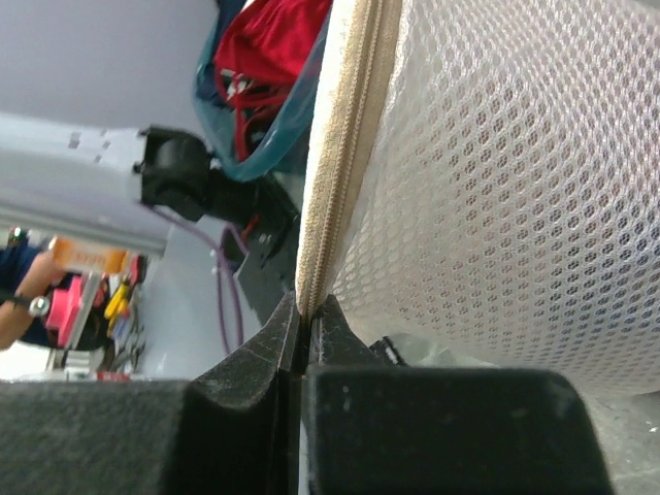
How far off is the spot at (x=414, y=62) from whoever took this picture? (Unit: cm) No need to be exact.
11 cm
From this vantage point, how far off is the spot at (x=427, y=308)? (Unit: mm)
140 mm
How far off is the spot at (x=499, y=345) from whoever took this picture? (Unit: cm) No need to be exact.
15 cm
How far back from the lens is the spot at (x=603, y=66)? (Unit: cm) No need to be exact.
13 cm
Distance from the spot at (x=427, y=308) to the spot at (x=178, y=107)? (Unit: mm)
723 mm
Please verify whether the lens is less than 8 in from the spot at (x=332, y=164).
yes
